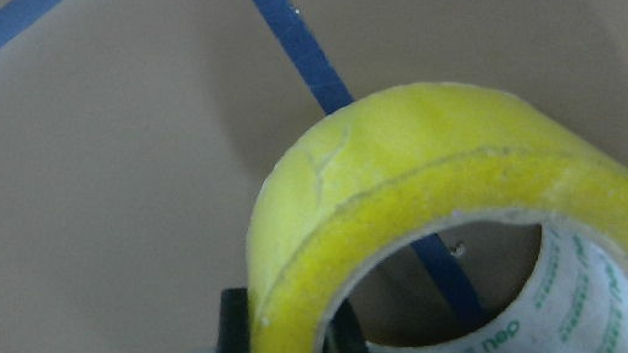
**Question:** In order to align with the tape @ <418, 160>, should the arm translate left or right?
**Answer:** Right.

**Question:** Check the wrist cam and decide if the hand goes up or down to aim at the tape @ <418, 160>.
**Answer:** Up.

